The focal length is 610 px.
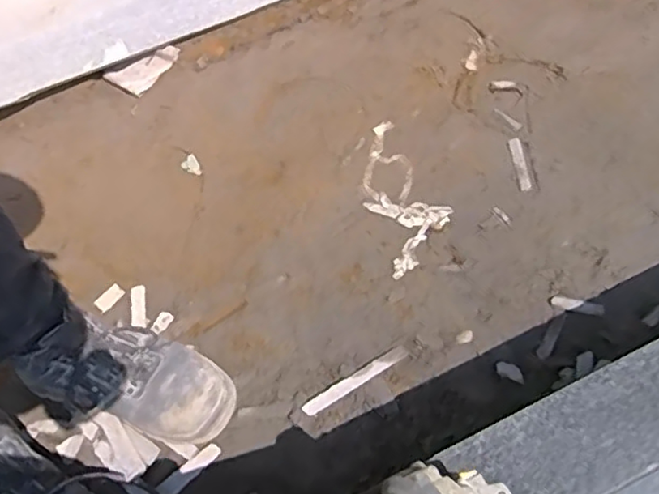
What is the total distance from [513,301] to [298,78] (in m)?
0.514

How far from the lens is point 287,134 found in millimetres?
1001

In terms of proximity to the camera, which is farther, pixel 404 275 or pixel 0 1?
pixel 0 1

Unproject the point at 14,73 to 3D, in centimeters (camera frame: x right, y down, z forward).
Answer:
(-53.4, -29.4, 103.4)

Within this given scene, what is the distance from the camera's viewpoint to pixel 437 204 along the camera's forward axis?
0.917 metres

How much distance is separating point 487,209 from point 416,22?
42.5 centimetres

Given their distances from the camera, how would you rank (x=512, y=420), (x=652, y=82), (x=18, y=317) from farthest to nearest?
(x=652, y=82), (x=18, y=317), (x=512, y=420)

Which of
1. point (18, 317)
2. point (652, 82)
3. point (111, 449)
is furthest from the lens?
point (652, 82)

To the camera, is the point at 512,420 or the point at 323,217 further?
the point at 323,217

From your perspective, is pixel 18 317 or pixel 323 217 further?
pixel 323 217

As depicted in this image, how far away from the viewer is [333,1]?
112.3 cm

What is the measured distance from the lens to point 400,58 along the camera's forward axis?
1064 mm

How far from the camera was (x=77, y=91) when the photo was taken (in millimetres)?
1089

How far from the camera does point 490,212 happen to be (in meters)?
0.902

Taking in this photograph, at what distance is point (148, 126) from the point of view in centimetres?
105.1

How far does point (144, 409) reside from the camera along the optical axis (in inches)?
27.94

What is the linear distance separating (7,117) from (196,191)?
39.5 centimetres

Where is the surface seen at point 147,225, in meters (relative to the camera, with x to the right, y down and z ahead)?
(-0.286, -0.034, 0.959)

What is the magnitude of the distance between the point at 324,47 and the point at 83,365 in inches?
26.61

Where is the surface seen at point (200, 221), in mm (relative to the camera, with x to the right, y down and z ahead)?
(-199, -39, 942)

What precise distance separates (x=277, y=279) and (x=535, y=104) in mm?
515

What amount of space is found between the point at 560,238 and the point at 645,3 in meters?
0.556

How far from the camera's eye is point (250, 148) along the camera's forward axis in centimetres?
99.3
